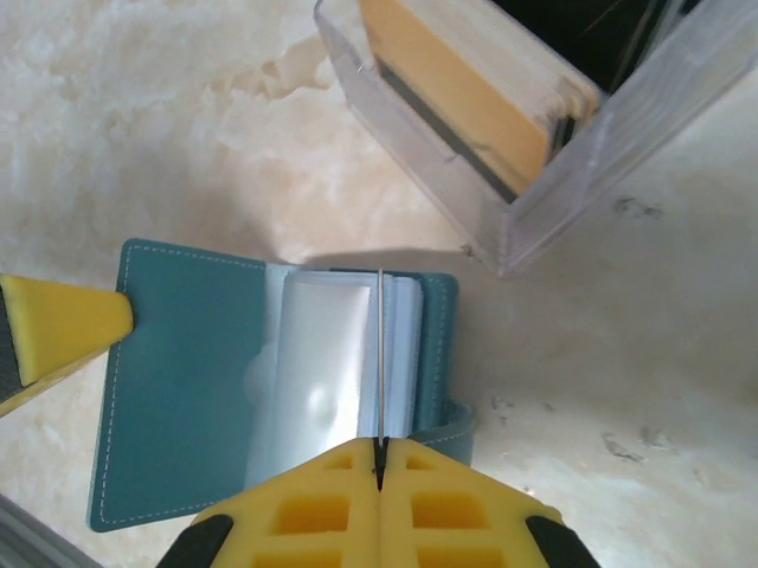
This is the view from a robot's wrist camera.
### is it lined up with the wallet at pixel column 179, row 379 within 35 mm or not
no

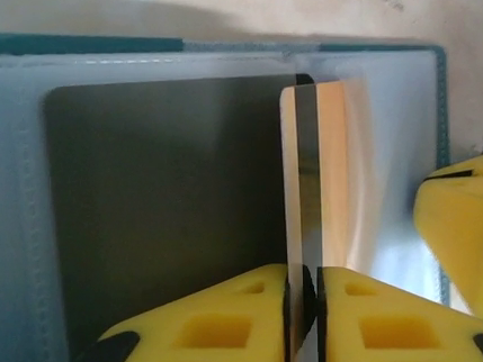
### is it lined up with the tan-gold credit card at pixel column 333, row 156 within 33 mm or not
yes

